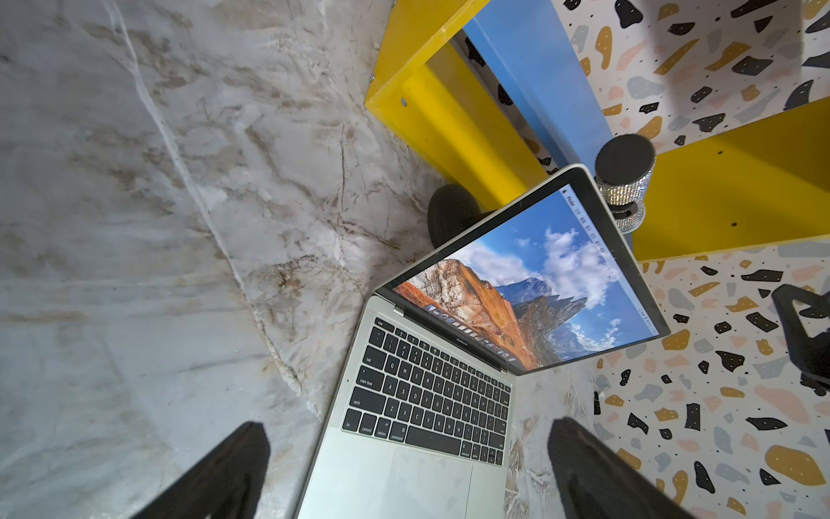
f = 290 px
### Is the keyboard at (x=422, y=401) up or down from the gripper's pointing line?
down

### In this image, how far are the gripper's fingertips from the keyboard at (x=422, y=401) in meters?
0.249

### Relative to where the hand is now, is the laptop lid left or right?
right

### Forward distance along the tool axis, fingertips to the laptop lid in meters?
0.185

